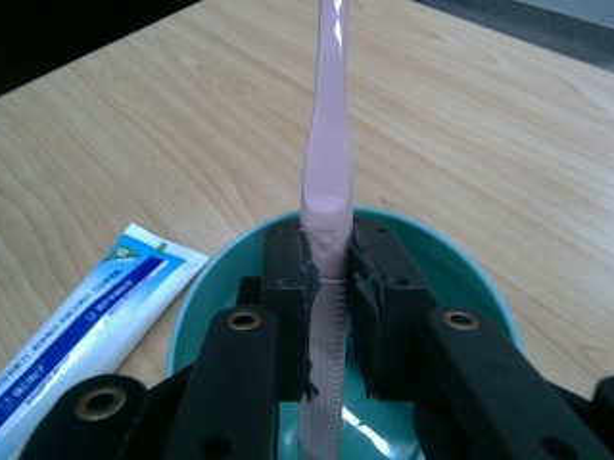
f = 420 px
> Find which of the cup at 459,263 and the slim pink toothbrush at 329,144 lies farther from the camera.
The cup
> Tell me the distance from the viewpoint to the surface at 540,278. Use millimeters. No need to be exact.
220 millimetres
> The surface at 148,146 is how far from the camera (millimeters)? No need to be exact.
303 millimetres
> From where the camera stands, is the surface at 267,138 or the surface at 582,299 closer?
The surface at 582,299
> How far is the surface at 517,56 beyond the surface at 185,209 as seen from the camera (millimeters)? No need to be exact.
71 millimetres
